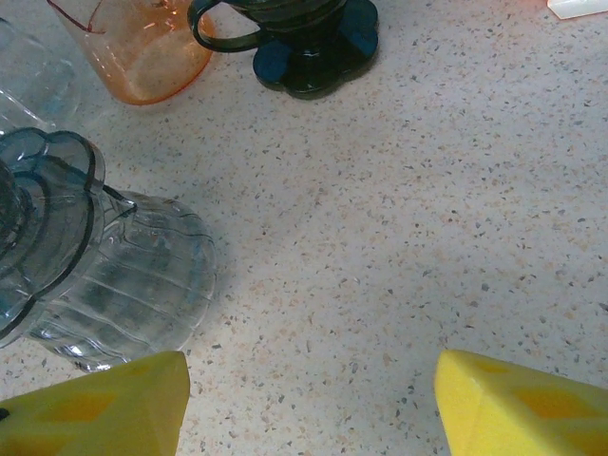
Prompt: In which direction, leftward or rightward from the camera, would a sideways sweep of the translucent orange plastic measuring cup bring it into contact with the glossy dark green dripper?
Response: Rightward.

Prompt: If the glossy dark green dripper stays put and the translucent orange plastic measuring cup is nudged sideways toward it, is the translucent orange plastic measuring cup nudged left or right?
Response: Right.

